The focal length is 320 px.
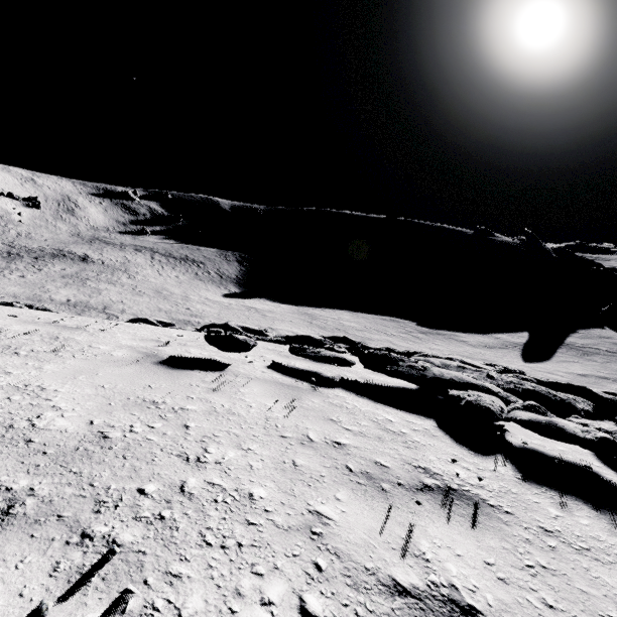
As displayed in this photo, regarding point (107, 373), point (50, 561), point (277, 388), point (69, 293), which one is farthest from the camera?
point (69, 293)

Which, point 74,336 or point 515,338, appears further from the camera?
point 515,338

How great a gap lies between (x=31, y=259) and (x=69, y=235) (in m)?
29.9

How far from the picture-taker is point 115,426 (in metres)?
2.19

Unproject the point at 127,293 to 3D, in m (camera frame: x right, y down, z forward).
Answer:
(-24.11, -1.88, 43.16)

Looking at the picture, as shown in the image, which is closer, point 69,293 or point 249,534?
point 249,534

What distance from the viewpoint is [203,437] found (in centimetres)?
227

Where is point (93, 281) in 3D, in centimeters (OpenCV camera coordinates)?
(-3073, -374, 4628)

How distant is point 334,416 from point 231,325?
7.23m

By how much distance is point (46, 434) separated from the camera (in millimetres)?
1960

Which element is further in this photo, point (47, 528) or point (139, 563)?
point (47, 528)

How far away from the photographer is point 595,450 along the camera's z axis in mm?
2986

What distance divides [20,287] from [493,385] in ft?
158

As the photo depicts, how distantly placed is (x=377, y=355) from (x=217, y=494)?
3.88 metres

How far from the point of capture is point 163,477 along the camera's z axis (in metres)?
1.72

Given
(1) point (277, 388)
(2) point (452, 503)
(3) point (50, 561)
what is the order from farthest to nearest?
(1) point (277, 388) > (2) point (452, 503) > (3) point (50, 561)

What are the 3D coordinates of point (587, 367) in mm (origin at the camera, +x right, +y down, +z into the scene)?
(32703, 6981, 37603)

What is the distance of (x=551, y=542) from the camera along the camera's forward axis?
1.84 m

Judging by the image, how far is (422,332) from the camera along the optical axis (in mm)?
50057

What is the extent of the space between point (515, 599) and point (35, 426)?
272 centimetres

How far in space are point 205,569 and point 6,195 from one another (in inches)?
4355

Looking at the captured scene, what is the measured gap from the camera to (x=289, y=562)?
1.33m

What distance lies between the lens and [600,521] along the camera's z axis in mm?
2199
